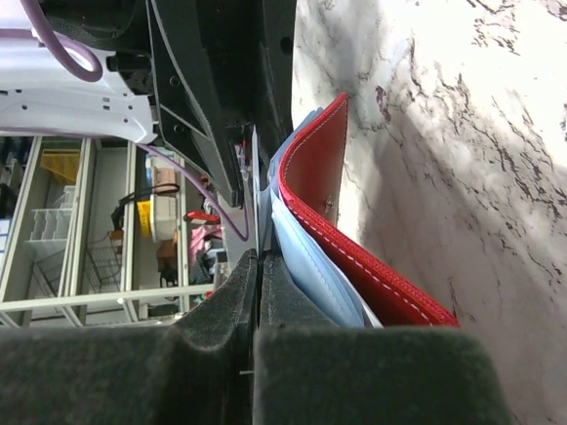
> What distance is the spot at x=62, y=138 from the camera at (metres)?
Maybe 2.74 m.
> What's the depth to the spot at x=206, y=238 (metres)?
It's 2.39 m away.
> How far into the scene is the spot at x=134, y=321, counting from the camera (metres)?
The spot at x=134, y=321 sits about 2.38 m away.
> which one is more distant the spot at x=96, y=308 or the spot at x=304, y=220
The spot at x=96, y=308, it's more distant.
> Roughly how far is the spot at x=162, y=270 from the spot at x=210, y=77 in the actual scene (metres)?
Roughly 2.47 m.
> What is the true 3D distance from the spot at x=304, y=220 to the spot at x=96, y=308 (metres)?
Roughly 2.58 m.
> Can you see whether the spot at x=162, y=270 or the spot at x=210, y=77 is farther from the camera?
That's the spot at x=162, y=270.
